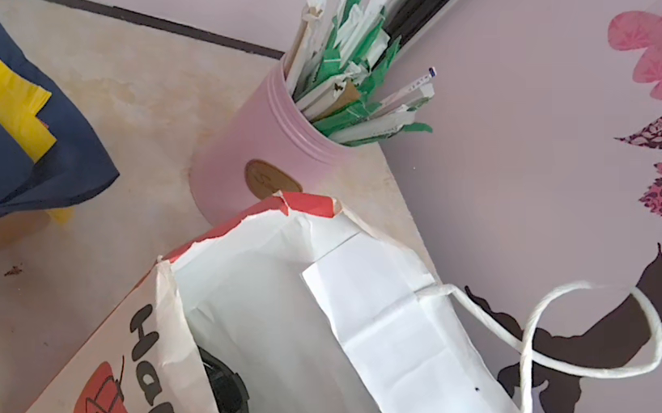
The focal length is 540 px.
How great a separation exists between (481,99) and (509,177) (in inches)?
4.52

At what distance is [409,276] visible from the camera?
0.869 feet

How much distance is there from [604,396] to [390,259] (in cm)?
58.7

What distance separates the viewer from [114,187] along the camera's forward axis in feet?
1.578

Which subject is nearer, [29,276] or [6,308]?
[6,308]

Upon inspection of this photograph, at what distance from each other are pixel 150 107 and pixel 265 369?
0.359m

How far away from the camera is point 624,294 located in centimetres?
71.9

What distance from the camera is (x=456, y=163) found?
34.04 inches

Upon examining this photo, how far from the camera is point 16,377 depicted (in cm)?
33.9

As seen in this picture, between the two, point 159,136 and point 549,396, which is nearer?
point 159,136

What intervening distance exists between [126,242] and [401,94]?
0.260m

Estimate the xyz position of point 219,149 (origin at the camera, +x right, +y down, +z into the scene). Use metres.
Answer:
(-0.110, -0.051, 0.519)

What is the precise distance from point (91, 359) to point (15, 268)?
23.5cm

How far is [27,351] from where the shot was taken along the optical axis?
35.2cm

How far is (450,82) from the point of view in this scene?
879 mm

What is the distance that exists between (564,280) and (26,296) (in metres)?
0.649

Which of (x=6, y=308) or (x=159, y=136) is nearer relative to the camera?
(x=6, y=308)

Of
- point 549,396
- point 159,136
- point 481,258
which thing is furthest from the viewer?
point 481,258

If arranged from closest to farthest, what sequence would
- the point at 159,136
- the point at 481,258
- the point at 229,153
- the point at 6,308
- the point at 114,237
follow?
the point at 6,308 → the point at 114,237 → the point at 229,153 → the point at 159,136 → the point at 481,258

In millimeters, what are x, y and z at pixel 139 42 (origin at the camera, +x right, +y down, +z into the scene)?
(-221, -175, 610)

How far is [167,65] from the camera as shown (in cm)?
62.3

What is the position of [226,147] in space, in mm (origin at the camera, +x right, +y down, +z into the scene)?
(-102, -52, 513)

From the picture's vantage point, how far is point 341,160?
0.496m
